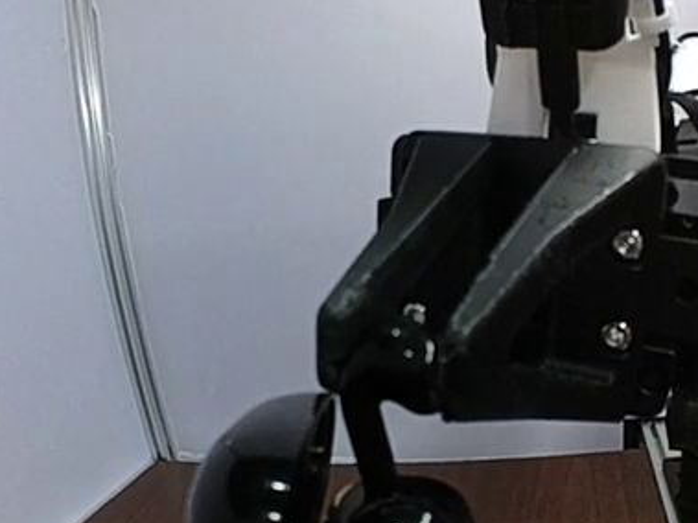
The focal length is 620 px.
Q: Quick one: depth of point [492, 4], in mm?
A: approximately 138 millimetres
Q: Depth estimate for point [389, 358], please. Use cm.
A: approximately 9.4 centimetres
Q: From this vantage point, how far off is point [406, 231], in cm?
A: approximately 11.5 centimetres
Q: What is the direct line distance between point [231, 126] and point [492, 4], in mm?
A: approximately 735 millimetres
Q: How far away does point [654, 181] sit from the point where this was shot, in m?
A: approximately 0.122 metres
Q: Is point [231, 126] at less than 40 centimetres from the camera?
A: nope
